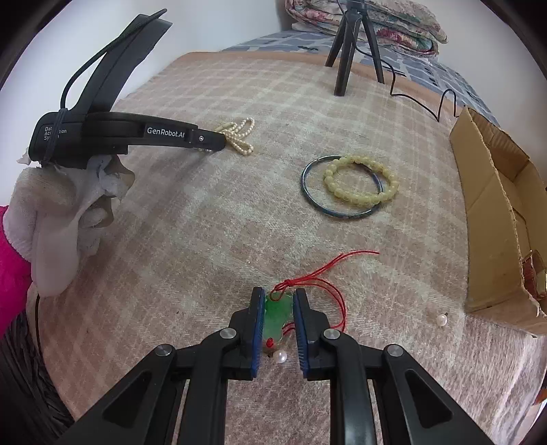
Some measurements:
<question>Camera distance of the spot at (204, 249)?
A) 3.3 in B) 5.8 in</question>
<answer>B)</answer>
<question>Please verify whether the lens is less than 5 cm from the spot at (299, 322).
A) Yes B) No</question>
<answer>B)</answer>
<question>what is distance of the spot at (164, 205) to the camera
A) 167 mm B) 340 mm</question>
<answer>A)</answer>
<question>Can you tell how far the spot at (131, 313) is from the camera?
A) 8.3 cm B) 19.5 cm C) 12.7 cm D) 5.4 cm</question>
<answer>C)</answer>
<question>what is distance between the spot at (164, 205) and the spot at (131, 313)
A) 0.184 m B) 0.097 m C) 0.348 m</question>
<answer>B)</answer>
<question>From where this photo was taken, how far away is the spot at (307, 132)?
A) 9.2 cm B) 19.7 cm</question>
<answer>B)</answer>
